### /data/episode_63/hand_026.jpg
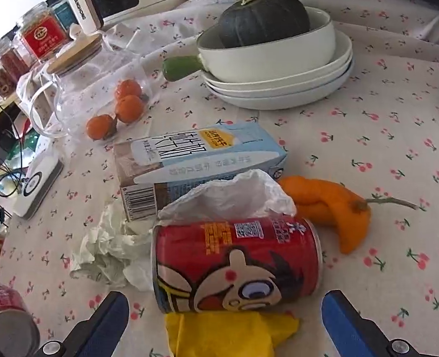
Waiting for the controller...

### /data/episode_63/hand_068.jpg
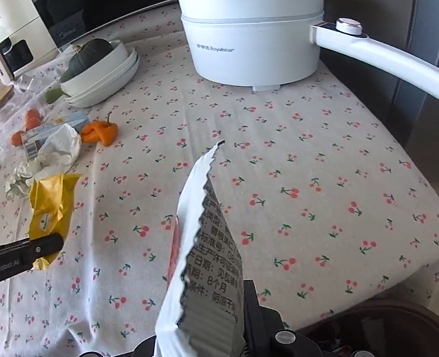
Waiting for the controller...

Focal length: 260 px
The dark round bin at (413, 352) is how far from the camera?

~190 mm

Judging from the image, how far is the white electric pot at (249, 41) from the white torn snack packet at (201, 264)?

~313 mm

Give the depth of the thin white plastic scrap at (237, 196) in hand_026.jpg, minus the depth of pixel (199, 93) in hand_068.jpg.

-244 mm

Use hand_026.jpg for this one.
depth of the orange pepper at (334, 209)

~140 mm

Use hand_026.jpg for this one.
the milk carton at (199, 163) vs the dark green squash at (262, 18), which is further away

the dark green squash

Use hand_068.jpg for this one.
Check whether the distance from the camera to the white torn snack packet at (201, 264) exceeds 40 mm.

yes

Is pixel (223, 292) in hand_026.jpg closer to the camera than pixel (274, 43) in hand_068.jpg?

yes

